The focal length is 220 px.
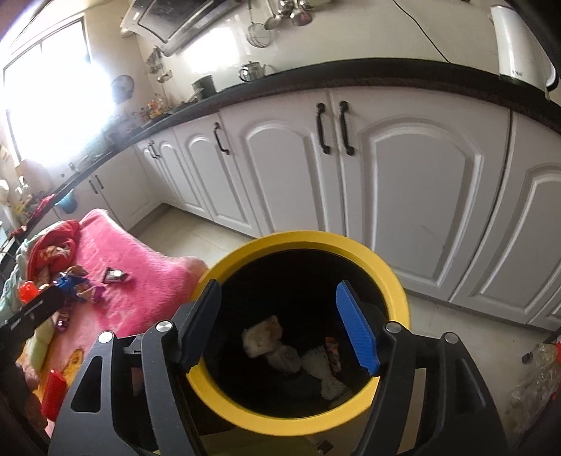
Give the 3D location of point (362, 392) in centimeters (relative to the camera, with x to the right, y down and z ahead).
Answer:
(8.0, 15.5, 15.1)

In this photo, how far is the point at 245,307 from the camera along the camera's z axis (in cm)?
34.4

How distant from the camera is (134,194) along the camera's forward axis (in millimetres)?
1493

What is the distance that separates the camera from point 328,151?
0.50 metres

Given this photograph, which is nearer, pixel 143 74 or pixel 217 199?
pixel 217 199

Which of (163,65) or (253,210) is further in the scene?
(163,65)

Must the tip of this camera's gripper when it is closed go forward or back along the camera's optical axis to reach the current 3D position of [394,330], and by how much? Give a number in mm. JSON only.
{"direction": "back", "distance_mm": 60}

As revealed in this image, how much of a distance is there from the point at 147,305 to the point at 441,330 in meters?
0.83

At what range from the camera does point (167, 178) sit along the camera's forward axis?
129.7 cm

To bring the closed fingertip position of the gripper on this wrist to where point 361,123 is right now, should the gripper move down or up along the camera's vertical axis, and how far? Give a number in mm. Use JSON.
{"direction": "up", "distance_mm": 267}

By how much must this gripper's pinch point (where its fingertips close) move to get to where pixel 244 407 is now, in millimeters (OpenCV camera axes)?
(-37, 150, 40)

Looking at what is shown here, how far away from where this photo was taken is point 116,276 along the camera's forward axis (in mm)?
268

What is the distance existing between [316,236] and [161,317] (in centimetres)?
24.4

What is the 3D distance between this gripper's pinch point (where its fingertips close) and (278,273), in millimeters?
221

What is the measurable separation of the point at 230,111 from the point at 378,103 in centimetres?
44.9

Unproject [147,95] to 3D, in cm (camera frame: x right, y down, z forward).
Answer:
(-138.2, -142.0, 162.6)

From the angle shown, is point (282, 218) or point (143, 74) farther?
point (143, 74)

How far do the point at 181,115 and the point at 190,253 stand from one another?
0.80 metres

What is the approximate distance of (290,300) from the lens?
37.7 centimetres

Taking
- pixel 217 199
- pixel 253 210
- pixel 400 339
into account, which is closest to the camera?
pixel 400 339

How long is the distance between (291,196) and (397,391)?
0.68 m

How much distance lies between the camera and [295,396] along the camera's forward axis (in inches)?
11.75

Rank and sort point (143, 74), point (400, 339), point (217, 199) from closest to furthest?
point (400, 339) < point (217, 199) < point (143, 74)

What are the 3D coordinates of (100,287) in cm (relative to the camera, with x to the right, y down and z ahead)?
(-29.6, 9.4, 25.6)

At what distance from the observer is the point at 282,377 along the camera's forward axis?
1.122 ft

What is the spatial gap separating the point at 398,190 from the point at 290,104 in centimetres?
33.7

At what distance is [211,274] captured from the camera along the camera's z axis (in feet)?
0.99
